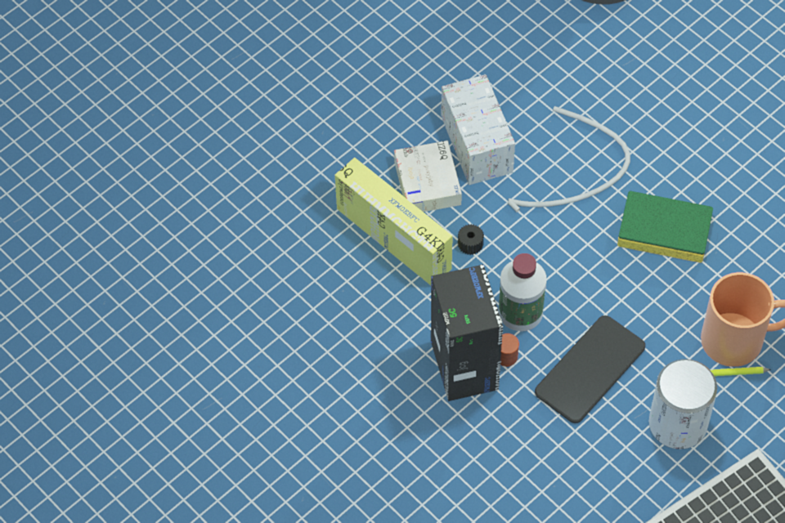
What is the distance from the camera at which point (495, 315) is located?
2.561 metres

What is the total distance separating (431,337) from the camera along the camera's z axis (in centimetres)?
272.2

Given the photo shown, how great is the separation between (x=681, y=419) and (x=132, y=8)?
101.1 centimetres

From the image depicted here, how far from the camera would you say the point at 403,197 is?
9.014 ft

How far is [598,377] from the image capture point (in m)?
2.699

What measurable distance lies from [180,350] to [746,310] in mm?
735

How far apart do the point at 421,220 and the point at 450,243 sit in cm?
4.8

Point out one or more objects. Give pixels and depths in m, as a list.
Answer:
- phone [589,368]: 2.705 m

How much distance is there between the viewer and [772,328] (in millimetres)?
2709

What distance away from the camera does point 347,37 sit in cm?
298.7

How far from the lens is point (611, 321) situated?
2.740 m

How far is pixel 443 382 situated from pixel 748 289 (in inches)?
15.97

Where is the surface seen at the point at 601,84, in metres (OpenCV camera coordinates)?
(0.291, -0.246, 2.940)

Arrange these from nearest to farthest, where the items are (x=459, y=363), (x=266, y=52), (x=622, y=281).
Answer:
(x=459, y=363) < (x=622, y=281) < (x=266, y=52)

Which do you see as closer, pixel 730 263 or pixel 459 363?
pixel 459 363

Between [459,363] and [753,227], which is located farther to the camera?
[753,227]

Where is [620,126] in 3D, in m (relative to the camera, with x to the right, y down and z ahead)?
(0.313, -0.186, 2.904)

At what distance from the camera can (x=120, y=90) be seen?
2945 millimetres
